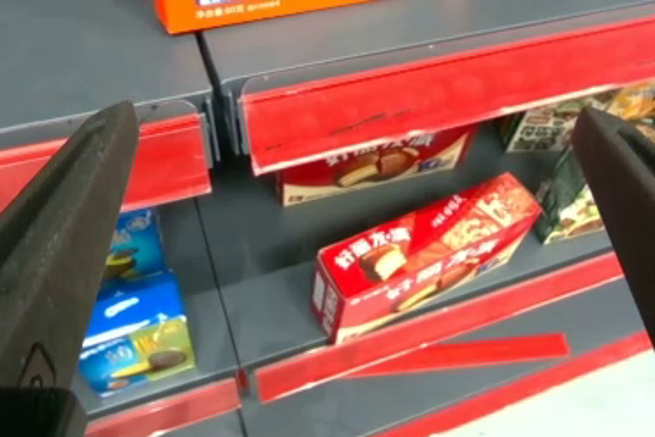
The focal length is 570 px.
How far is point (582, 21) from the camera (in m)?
0.308
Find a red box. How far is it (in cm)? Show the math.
Pixel: (410, 260)
Opposite edges: (312, 303), (538, 210)
Apparent span = √((538 − 312)² + (303 − 210)²) = 244 px
Actual span ≈ 24.5 cm
Distance = focal length × actual span ÷ apparent span = 570 × 24.5 ÷ 244 = 57.2 cm
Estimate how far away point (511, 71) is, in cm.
29.6
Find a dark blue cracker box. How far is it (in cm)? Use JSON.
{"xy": [136, 351], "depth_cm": 49.2}
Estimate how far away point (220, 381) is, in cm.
56.8
